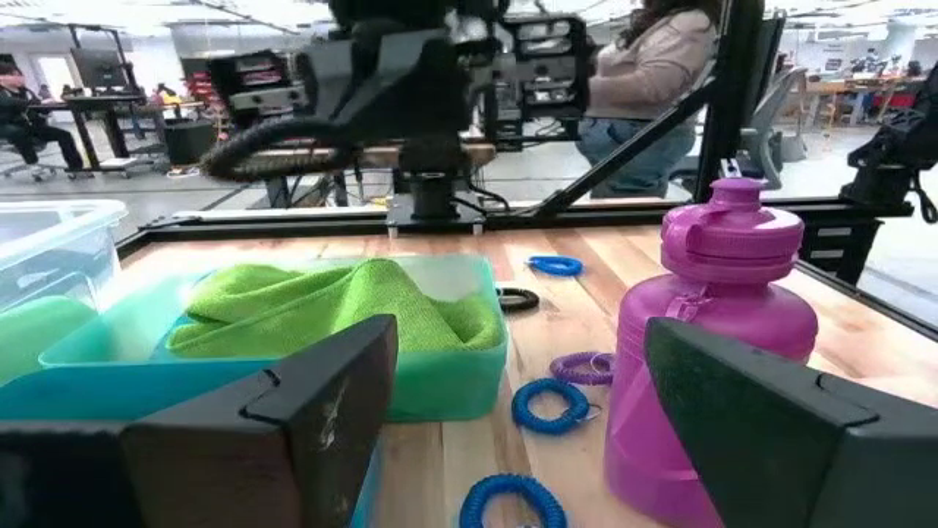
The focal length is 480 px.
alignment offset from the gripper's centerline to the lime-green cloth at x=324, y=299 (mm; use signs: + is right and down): [-130, 96]
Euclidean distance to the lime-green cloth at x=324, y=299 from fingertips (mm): 299
